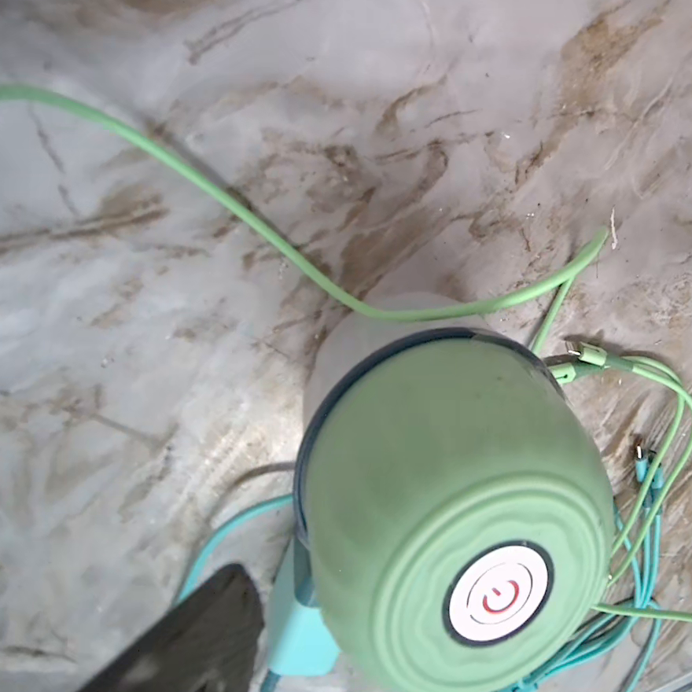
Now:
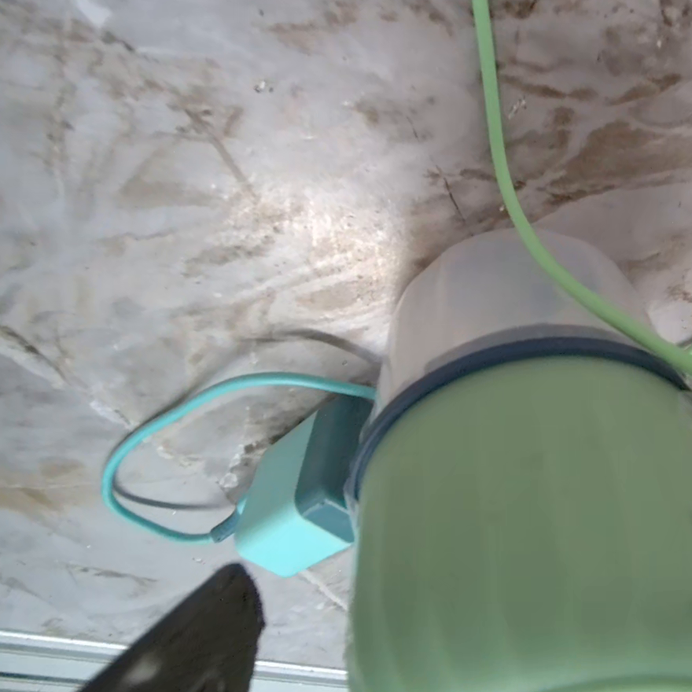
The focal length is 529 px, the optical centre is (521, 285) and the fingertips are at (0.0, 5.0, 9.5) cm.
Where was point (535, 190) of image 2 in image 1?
[335, 302]
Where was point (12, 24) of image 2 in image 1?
out of view
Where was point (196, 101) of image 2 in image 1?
[67, 398]
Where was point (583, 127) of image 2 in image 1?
[334, 254]
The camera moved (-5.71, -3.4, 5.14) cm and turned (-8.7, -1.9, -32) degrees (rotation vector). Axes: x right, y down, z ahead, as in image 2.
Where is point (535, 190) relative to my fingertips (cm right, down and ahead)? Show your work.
Same point in image 1: (335, 302)
Lens distortion: small
With the camera's turn undone = (335, 302) rotated by (8.7, 1.9, 32) degrees = (391, 128)
Parallax in x = 391 - 535 = -144 px
Pixels from centre = 391 - 521 = -130 px
Depth = (focal length · move right - pixels from centre · move ahead) / parallax = (529 · (-5.71) - (-130) · 5.14) / (-144) = (-3020.59 - (-668.2)) / (-144) = -2352.39 / (-144) = 16.3 cm
Right of the camera ≈ 0.4 cm
Down from the camera ≈ -2.7 cm
Offset = (right, down, depth) - fingertips = (0.4, -2.7, 16.3) - (0.0, 5.0, 9.5) = (0.4, -7.7, 6.8) cm
Between the fingers? no
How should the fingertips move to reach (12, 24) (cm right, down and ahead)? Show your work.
Same point in image 1: out of view, so can't triangulate
Depth ≈ 12.0 cm
Right of the camera ≈ -11.5 cm
Down from the camera ≈ -5.6 cm
Offset = (right, down, depth) - fingertips = (-11.5, -5.6, 12.0) - (0.0, 5.0, 9.5) = (-11.5, -10.6, 2.5) cm
Between the fingers? no
